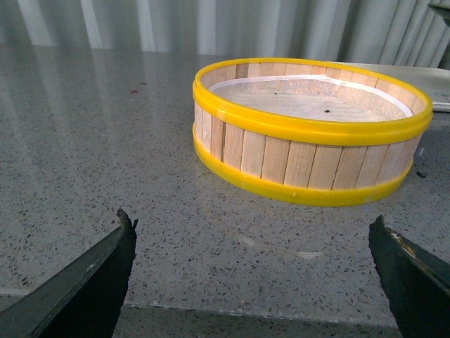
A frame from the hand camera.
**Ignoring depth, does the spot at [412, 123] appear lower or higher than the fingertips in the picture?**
higher

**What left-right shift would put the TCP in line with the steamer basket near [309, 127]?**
48 millimetres right

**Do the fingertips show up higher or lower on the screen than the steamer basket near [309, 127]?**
lower

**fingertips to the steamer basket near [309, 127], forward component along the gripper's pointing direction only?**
~99 millimetres

